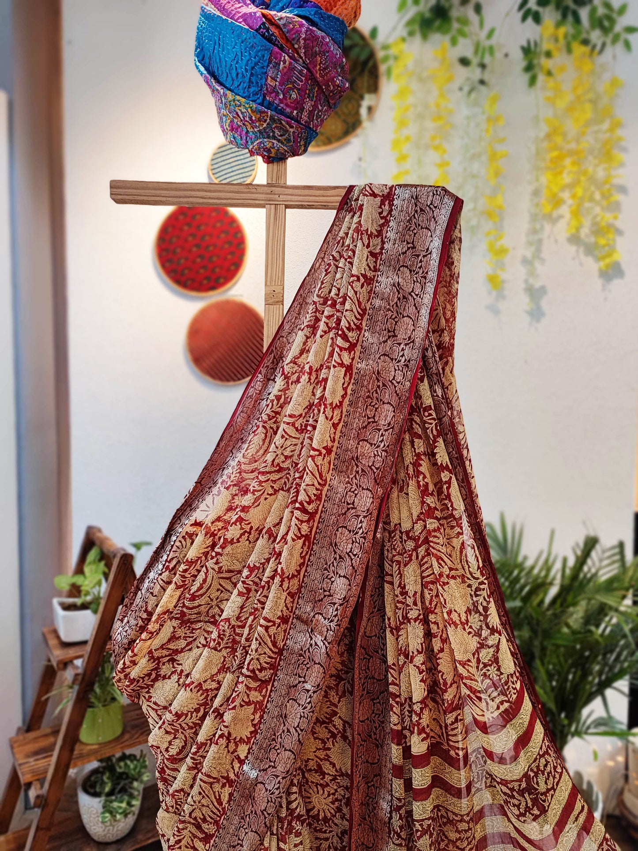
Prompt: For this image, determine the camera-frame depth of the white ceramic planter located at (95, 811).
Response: It's about 63.2 in away.

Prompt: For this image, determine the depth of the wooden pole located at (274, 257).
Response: It's about 47.6 in away.

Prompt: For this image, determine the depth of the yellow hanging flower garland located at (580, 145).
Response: It's about 79.0 in away.

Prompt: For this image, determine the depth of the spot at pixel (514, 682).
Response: It's about 44.4 in away.

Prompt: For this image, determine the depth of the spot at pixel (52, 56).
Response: It's about 74.9 in away.

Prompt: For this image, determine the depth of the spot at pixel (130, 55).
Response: It's about 67.9 in away.

